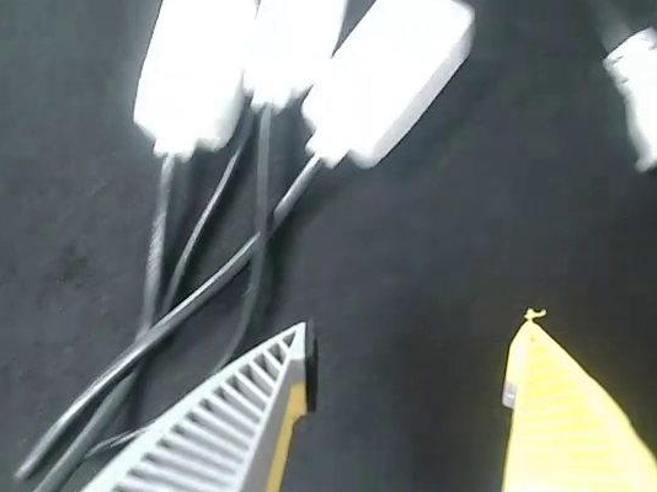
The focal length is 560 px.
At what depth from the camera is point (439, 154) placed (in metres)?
0.183

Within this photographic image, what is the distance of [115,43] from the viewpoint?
0.212m

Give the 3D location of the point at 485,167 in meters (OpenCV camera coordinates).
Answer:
(0.051, -0.025, 0.180)

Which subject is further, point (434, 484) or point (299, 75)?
point (299, 75)

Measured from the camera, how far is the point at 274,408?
0.098 metres

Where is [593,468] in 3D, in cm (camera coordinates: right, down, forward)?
(4.0, 3.3, 8.3)

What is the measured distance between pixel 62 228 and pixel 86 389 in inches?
2.20

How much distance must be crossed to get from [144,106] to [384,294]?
0.321ft

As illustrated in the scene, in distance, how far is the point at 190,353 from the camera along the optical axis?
0.176m

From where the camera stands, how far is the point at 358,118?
6.80 inches

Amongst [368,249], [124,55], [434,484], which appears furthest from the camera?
[124,55]

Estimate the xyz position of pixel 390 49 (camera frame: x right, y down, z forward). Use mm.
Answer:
(19, -61, 174)

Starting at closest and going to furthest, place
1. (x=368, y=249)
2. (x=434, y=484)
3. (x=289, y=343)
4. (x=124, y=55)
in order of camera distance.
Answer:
(x=289, y=343), (x=434, y=484), (x=368, y=249), (x=124, y=55)

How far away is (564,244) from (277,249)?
8.9 centimetres

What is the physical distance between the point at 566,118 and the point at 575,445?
0.124 meters

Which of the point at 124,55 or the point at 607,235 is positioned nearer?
the point at 607,235

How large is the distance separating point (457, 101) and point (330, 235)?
6.2 cm

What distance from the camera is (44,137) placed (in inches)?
8.07

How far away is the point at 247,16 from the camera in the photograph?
7.36 inches

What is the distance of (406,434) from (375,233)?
0.062 meters

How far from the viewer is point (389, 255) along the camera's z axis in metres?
0.176

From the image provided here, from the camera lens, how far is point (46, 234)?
194 mm

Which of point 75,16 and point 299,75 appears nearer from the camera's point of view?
point 299,75
